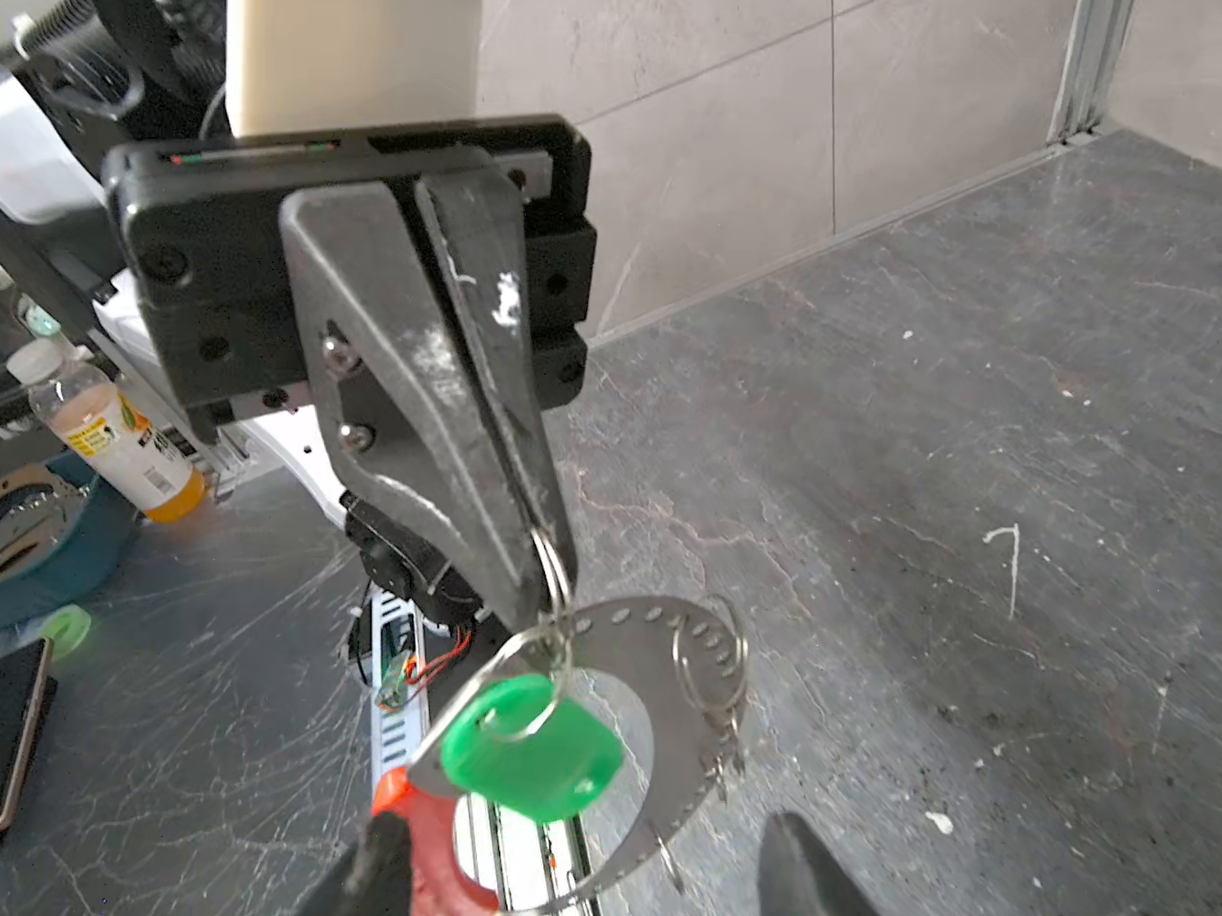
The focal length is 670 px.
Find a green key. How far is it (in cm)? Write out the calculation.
Location: (552, 762)
Opposite edges: (470, 705), (591, 804)
Apparent span = sqrt((591 - 470)^2 + (804 - 705)^2) = 156 px
Real span ≈ 2.8 cm
Distance = focal length * real span / apparent span = 670 * 2.8 / 156 = 12.0 cm
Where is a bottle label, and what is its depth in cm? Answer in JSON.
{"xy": [119, 441], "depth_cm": 64.5}
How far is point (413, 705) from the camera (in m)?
0.495
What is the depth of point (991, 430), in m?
0.508
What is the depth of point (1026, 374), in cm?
53.4
